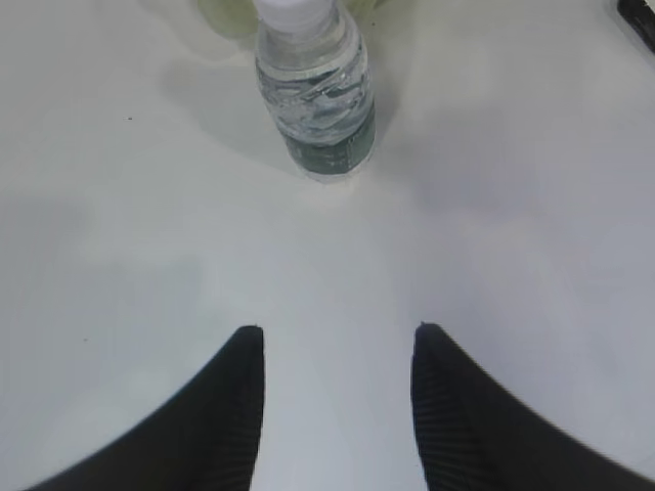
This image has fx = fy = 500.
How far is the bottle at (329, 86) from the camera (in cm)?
25.0
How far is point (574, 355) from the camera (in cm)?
31.1
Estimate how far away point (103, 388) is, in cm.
33.8
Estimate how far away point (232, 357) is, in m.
0.099
